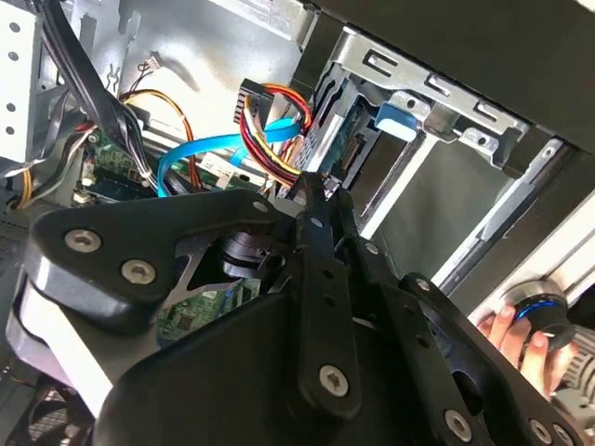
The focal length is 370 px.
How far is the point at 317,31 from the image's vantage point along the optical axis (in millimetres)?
123

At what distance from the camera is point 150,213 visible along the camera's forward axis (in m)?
0.086

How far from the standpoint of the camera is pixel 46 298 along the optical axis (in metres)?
0.065

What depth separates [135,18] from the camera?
0.711ft

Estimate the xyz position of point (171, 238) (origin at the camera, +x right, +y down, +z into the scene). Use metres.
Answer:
(-0.028, 0.004, 0.082)

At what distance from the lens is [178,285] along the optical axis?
0.093 m

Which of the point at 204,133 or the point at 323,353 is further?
the point at 204,133

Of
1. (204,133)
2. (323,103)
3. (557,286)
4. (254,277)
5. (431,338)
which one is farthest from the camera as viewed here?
(557,286)

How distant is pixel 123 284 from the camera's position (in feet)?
0.215

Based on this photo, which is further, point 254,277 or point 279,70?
point 279,70

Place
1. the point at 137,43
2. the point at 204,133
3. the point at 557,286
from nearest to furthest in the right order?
the point at 137,43 < the point at 204,133 < the point at 557,286

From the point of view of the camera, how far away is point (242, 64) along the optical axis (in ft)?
0.945

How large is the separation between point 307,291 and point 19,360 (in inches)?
15.76

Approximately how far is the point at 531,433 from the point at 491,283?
0.113 metres

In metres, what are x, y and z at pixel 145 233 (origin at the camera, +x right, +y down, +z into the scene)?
(-0.032, 0.003, 0.079)

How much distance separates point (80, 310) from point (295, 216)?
0.072 metres

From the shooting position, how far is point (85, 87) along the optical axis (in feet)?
0.566

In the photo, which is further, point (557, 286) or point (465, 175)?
point (557, 286)

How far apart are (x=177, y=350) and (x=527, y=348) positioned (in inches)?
17.14

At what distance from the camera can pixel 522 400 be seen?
0.274ft

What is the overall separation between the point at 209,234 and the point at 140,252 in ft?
0.073

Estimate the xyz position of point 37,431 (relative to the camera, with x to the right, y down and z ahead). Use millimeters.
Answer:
(-220, 179, 311)

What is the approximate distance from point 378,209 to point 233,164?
13.2 cm
